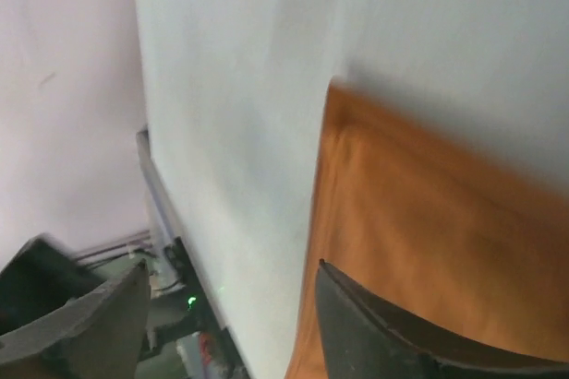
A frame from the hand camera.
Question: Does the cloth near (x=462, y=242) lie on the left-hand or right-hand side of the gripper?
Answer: Right.

